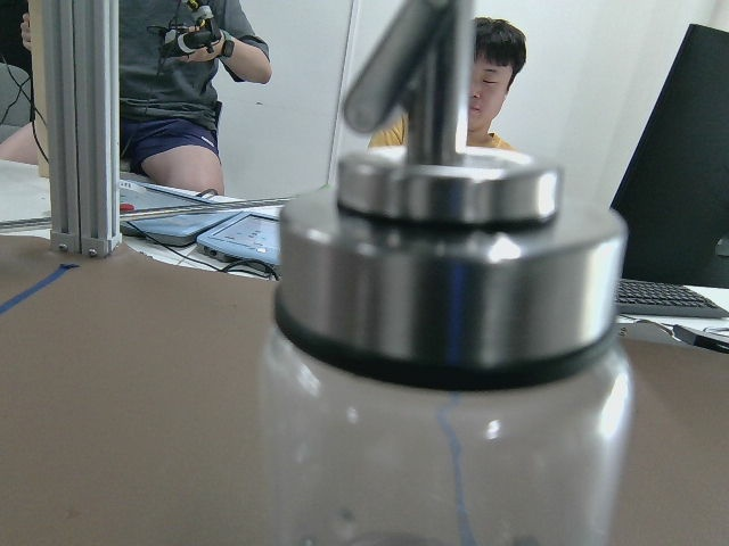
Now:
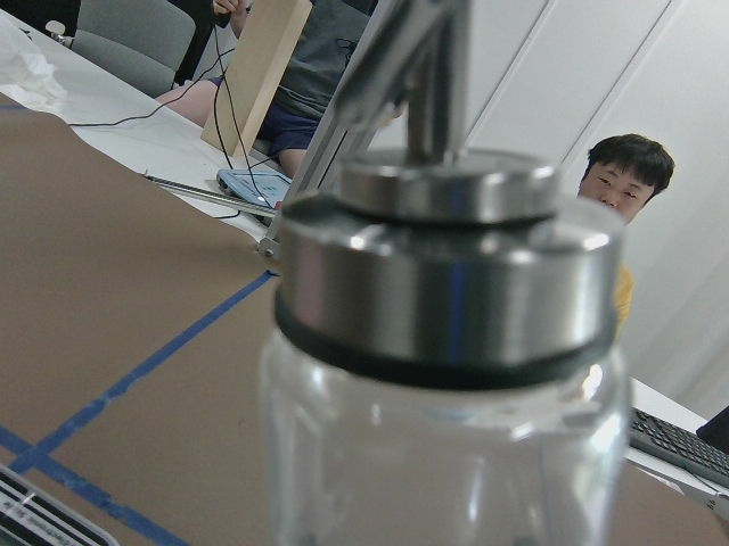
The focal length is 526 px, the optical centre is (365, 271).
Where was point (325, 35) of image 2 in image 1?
[140, 31]
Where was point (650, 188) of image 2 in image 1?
[508, 68]
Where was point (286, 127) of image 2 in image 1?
[139, 137]
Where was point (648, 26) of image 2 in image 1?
out of view
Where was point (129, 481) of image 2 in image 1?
out of view
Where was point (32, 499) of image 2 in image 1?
out of view
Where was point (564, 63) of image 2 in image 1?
out of view
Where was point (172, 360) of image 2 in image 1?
out of view
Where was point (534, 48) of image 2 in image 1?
out of view
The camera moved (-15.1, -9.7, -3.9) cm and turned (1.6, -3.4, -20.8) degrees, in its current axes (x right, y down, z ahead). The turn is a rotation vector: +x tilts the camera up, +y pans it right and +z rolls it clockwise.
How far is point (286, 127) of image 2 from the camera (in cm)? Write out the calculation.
Same point in image 1: (139, 137)
Lens distortion: small
With the camera's turn undone = (139, 137) rotated by (-1.6, 3.4, 20.8) degrees = (233, 91)
Parallax in x = 233 - 286 = -53 px
Pixels from centre = 233 - 365 = -132 px
Depth = (focal length · move right - pixels from centre · move ahead) / parallax = (526 · (-15.1) - (-132) · (-3.9)) / (-53) = (-7942.6 - 514.8) / (-53) = -8457.4 / (-53) = 159.6 cm
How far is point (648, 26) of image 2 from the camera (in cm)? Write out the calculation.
Same point in image 1: out of view, so can't triangulate
Depth ≈ 205.7 cm
